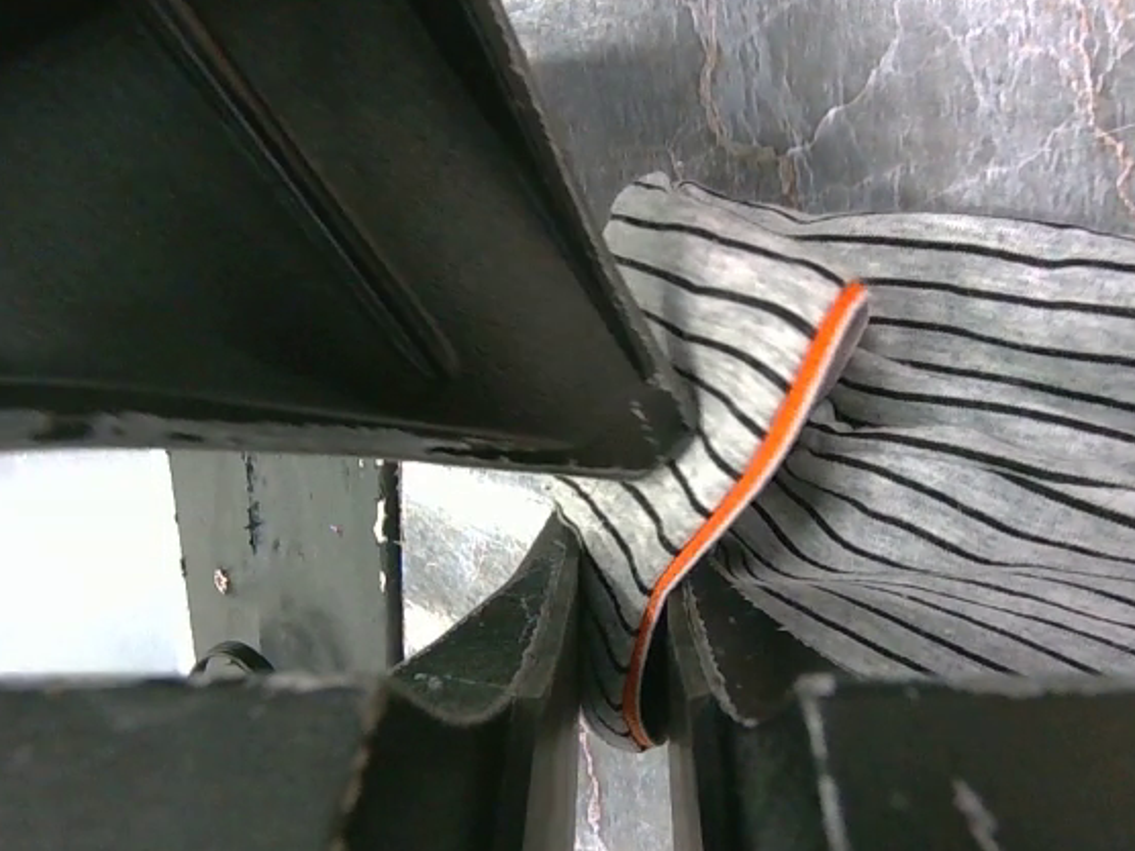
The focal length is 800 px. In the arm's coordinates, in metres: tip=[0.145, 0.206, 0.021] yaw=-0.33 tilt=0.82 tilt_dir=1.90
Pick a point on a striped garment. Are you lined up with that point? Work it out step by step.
Striped garment: at (1027, 478)
Where the gripper would land, going straight down: (663, 517)
Gap right in the picture ≈ 0.065 m
Gap up in the picture ≈ 0.020 m
Picture right, in the arm's axes = (cos(yaw), sin(yaw)) = (cos(-0.33), sin(-0.33)) = (0.946, -0.324)
Picture up, in the arm's axes = (-sin(yaw), cos(yaw)) = (0.324, 0.946)
Move = gap right × picture right + gap up × picture up = 0.065 × (0.946, -0.324) + 0.020 × (0.324, 0.946) = (0.068, -0.002) m
Goal = tip + move = (0.145, 0.206) + (0.068, -0.002) = (0.213, 0.204) m
Distance to move = √(0.068² + (-0.002)²) = 0.068 m
Lined up (within 0.02 m)? 0.068 ≥ 0.02, so no
